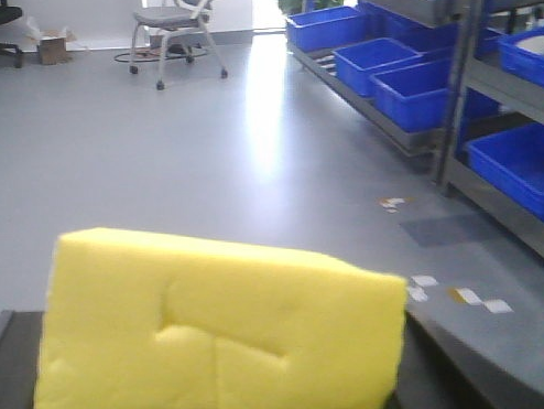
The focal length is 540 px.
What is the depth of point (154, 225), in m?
2.125
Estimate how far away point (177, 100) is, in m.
3.374
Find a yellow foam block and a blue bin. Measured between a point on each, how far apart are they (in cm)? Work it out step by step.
Yellow foam block: at (200, 358), depth ≈ 8.3 cm
Blue bin: at (369, 54), depth ≈ 293.6 cm
Gap across the image ≈ 118.3 cm
Depth gap = 293.6 - 8.3 = 285.3 cm
Distance = √(gap across the image² + depth gap²) = √(118.3² + 285.3²) = 308.9 cm
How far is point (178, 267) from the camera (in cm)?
8.3
